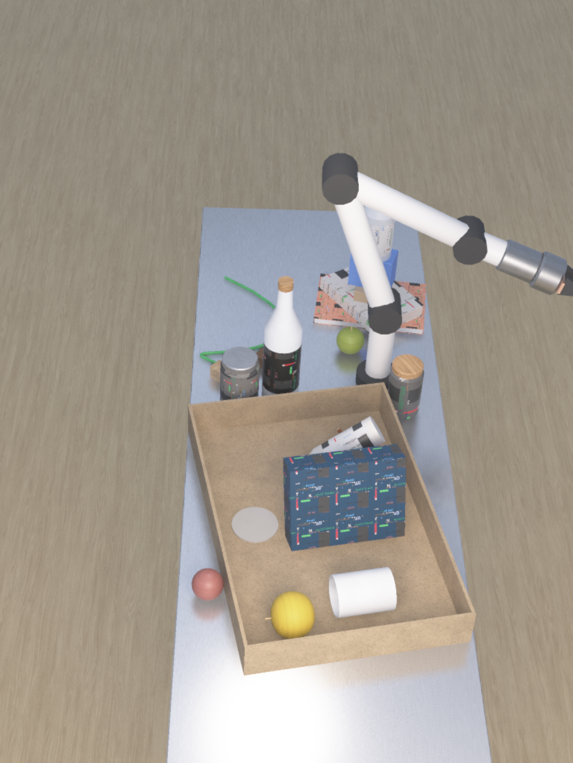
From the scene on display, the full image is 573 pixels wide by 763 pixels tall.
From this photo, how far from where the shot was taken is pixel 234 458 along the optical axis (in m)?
2.651

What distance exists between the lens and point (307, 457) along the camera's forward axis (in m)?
2.435

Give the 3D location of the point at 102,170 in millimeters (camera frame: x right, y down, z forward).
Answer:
(-695, -800, 5111)

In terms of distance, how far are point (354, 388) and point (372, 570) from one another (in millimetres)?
487

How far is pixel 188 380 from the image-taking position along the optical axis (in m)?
4.243

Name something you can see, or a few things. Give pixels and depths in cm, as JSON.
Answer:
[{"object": "bottle", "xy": [282, 344], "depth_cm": 265.3}, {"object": "mug", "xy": [362, 592], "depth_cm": 230.8}]

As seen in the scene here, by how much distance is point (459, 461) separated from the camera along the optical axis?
13.202 feet

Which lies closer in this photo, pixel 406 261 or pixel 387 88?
pixel 406 261

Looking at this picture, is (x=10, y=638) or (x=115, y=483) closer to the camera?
(x=10, y=638)

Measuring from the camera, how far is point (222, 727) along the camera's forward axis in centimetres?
219.5

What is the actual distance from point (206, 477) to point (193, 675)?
396 millimetres

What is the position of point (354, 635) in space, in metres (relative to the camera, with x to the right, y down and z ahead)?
(0.114, 0.425, 2.262)

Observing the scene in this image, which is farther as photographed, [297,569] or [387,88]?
[387,88]

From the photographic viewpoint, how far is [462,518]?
385.4 centimetres

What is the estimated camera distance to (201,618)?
92.84 inches

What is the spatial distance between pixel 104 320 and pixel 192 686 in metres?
2.347

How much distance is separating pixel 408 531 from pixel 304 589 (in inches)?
9.62

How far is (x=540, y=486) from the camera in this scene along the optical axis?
3962 millimetres
